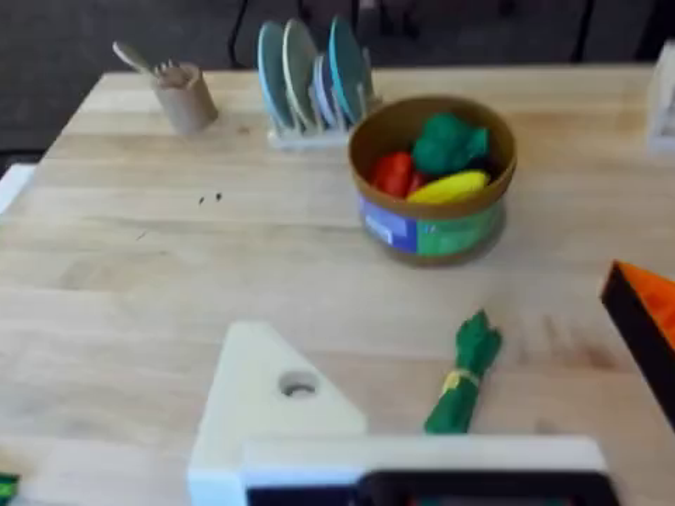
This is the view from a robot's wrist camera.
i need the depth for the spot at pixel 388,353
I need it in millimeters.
422
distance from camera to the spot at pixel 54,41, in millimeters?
2852
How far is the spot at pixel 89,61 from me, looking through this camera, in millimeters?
2671
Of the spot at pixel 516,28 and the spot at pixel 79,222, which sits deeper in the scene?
spot at pixel 516,28
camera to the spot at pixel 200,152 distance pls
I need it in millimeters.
623
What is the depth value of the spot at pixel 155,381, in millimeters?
443
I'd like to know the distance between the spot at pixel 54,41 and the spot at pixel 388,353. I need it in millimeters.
3134
